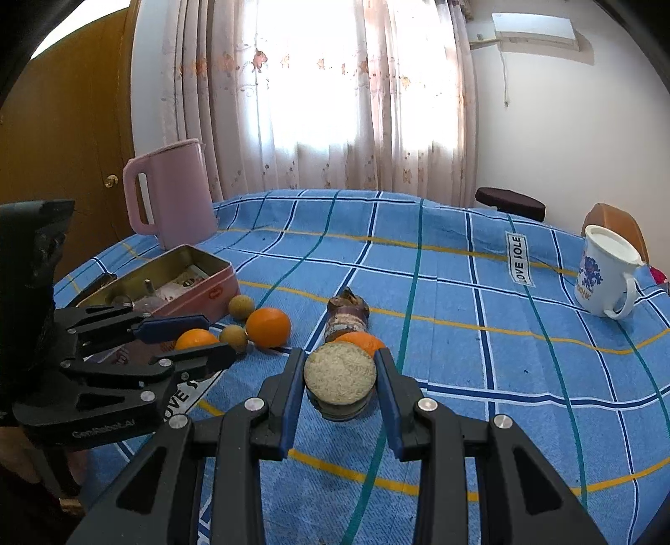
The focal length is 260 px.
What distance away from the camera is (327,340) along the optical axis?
193mm

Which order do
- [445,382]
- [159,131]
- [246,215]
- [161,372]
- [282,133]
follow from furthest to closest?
[282,133] > [159,131] > [246,215] > [445,382] > [161,372]

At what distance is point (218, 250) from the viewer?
0.408 metres

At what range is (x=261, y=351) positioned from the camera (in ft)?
0.698

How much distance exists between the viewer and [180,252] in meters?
0.327

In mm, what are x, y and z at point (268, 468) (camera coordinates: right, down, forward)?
(-42, 109, 125)

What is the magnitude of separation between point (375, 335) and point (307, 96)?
50.27 inches

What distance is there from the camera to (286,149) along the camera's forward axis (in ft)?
3.570

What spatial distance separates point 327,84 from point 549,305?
1372mm

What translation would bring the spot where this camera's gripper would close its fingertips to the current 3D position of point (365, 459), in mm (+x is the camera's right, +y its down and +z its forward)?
(16, 67, 1)

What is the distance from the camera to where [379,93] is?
1.169 meters

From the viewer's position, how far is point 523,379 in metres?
0.158

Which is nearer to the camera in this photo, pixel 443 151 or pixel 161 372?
pixel 161 372

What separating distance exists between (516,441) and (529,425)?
0.401 ft

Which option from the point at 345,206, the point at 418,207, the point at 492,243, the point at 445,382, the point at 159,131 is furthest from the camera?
the point at 159,131

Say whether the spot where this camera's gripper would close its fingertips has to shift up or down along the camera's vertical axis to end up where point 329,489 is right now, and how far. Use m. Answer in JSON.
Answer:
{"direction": "down", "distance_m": 0.078}

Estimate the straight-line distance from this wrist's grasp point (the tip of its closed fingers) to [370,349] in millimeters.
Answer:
39

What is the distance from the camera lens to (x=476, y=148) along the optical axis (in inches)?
74.46

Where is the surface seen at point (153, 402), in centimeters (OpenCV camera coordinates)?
(-7.7, 4.7, 7.9)

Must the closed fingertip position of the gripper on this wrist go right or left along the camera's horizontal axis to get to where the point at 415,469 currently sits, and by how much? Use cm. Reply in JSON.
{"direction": "right", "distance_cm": 4.5}

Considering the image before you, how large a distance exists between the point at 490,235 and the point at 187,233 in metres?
0.540

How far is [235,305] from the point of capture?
0.247 meters

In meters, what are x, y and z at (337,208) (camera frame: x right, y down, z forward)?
(0.000, -0.137, 0.429)

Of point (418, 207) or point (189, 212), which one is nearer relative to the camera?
point (418, 207)

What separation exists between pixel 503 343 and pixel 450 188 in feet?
6.702

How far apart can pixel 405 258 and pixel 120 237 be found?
1.193m

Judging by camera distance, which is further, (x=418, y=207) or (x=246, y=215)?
(x=246, y=215)
